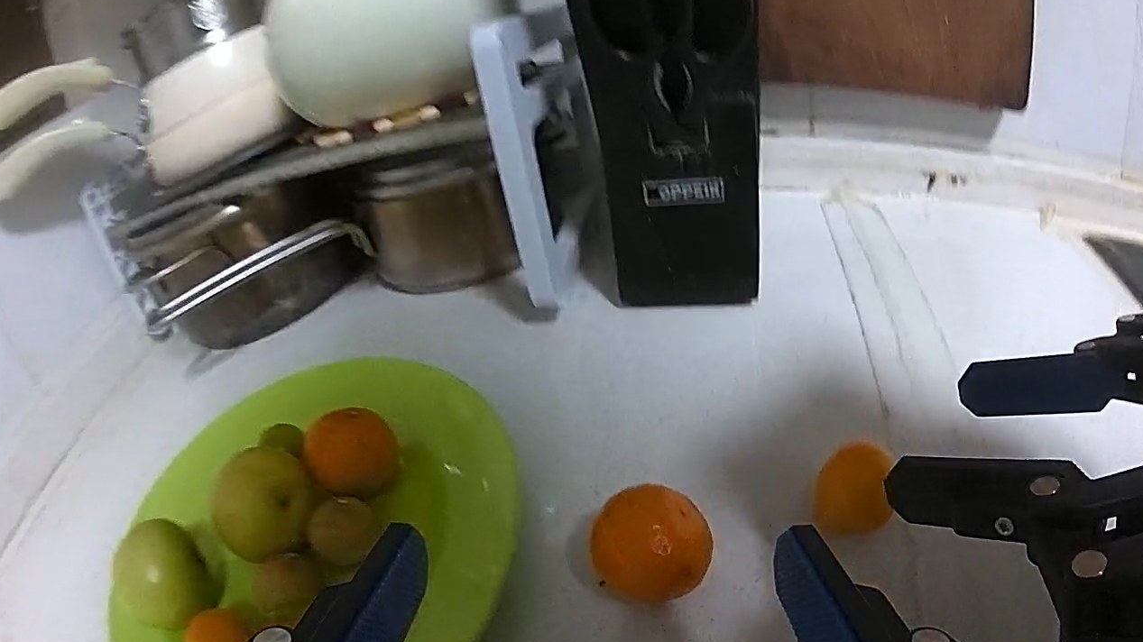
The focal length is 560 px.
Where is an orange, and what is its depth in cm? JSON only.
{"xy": [649, 536], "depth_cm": 16.7}
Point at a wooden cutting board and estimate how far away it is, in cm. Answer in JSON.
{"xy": [944, 6], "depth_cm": 27.7}
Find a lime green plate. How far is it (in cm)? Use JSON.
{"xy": [458, 490], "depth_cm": 21.7}
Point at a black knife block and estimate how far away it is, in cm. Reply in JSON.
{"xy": [663, 27], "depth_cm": 20.4}
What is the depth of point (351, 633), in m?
0.077
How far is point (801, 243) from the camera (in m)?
0.358
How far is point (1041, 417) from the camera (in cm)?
21.0
